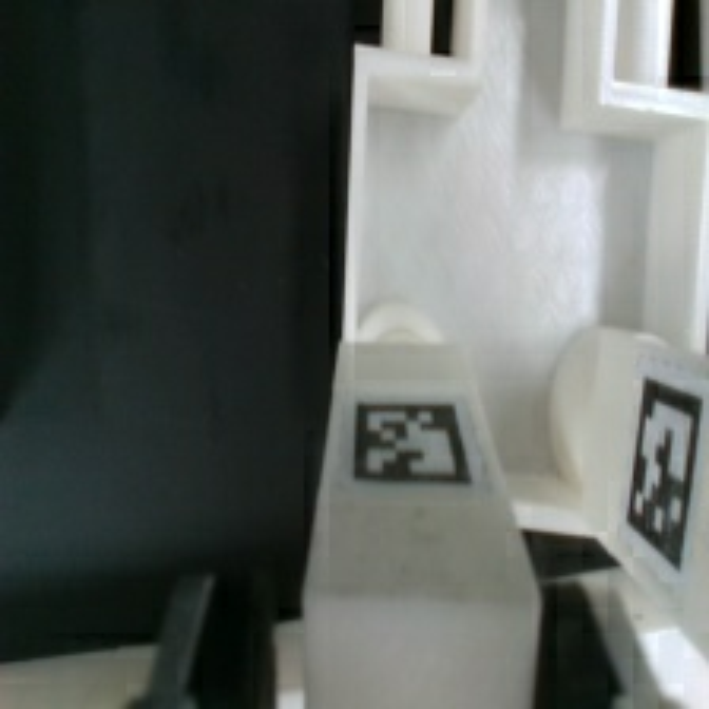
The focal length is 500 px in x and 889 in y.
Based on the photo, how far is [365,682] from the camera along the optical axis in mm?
62

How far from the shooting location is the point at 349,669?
62 millimetres

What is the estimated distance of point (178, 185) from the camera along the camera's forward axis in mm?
161

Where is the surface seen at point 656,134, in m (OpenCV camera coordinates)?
(0.088, -0.036, 0.148)

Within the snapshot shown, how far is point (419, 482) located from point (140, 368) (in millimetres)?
117

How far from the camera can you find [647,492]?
0.105 m

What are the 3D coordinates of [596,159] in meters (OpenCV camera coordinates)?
(0.074, -0.033, 0.157)

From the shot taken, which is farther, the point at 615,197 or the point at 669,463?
the point at 615,197

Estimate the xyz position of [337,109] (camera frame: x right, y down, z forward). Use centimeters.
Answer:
(-0.7, -4.4, 16.1)

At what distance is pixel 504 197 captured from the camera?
0.158 metres

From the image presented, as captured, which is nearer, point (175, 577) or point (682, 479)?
point (682, 479)

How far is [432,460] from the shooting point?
0.269ft

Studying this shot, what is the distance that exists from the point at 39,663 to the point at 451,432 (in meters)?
0.147

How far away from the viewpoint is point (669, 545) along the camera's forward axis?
9.7 cm

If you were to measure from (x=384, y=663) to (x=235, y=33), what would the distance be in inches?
5.20

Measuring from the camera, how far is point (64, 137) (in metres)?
0.159

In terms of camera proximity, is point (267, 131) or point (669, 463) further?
point (267, 131)

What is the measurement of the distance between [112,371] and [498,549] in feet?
0.450

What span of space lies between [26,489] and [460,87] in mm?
153

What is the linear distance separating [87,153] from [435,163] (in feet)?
0.361

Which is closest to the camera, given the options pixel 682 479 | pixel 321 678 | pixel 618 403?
pixel 321 678

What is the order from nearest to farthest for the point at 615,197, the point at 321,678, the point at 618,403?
the point at 321,678 < the point at 618,403 < the point at 615,197

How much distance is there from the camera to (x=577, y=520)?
13.1 centimetres
